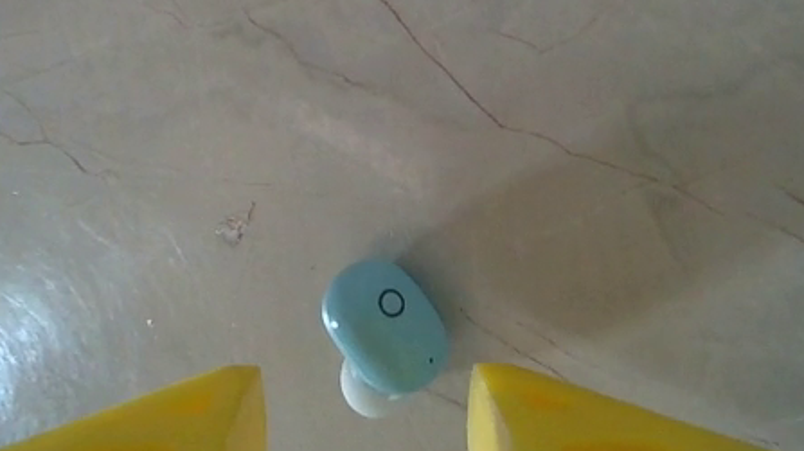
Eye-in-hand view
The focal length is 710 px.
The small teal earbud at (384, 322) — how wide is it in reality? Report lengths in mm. 15 millimetres
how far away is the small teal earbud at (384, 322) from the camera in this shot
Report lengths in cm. 10.5 centimetres
